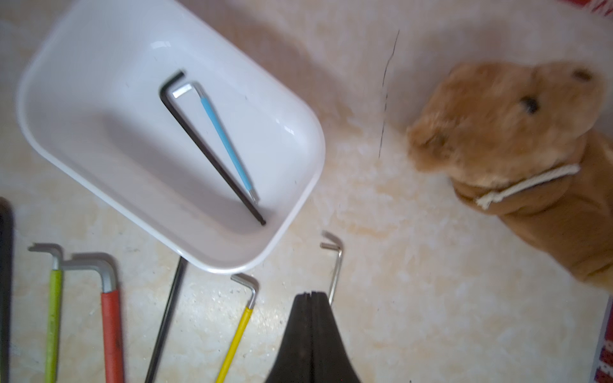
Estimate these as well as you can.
Report the depth value at the black key at (208, 153). I need it in inches. Leave out the unit.
Answer: 9.9
Report the depth value at the spot at (216, 75). I need it in inches. Leave out the unit.
Answer: 9.8
Report the depth value at the spot at (241, 292). I need it in inches. Leave out the unit.
Answer: 10.1
Report the depth value at the spot at (60, 128). I need it in inches. Leave out the unit.
Answer: 8.0
Report the depth value at the spot at (556, 96). I need it in inches. Leave out the unit.
Answer: 6.5
Report the depth value at the spot at (367, 37). I need it in inches. Leave out the unit.
Answer: 10.5
How far apart are the spot at (253, 186) and the black key at (208, 153) in real space, point to point in inches? Leave out the unit.
Answer: 2.5
What depth would a depth sensor at the camera report for the spot at (55, 364) in inches? Leave out the unit.
Answer: 9.6
